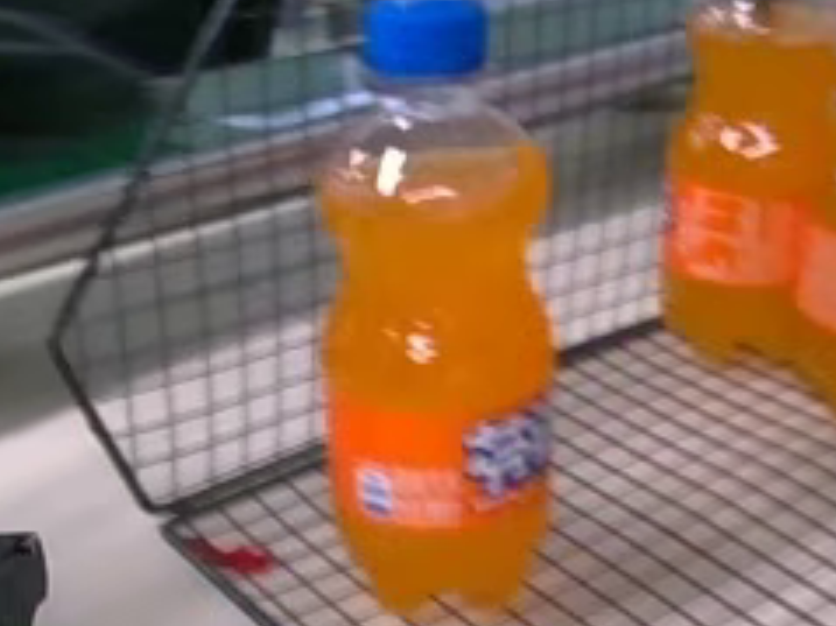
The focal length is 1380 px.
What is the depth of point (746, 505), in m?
0.422
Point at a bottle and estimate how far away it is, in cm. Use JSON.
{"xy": [431, 190], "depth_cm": 32.0}
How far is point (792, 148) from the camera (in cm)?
44.9
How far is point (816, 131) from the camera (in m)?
0.445
